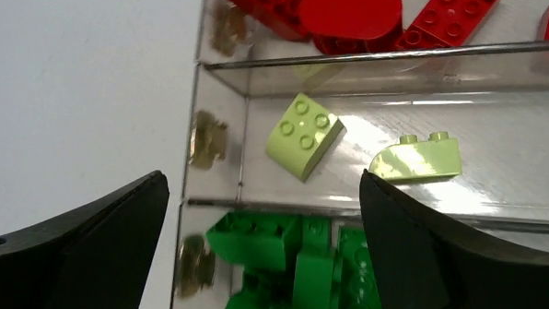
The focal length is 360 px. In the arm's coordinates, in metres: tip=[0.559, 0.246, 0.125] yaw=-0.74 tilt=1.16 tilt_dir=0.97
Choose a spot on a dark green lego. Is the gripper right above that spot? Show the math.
Dark green lego: at (262, 241)
Spot straight below the gripper: (315, 200)
Offset right in the picture ~ -0.018 m
Offset up in the picture ~ -0.025 m
Picture right, in the arm's axes = (cos(yaw), sin(yaw)) = (cos(-0.74), sin(-0.74)) = (0.738, -0.674)
Picture up, in the arm's axes = (-sin(yaw), cos(yaw)) = (0.674, 0.738)
Move = offset right * picture right + offset up * picture up = -0.018 * (0.738, -0.674) + (-0.025) * (0.674, 0.738) = (-0.030, -0.006) m
New position = tip + move = (0.559, 0.246) + (-0.030, -0.006) = (0.529, 0.240) m
Distance to move = sqrt((-0.030)**2 + (-0.006)**2) = 0.031 m
Lined up (within 0.02 m)? 0.031 >= 0.02, so no
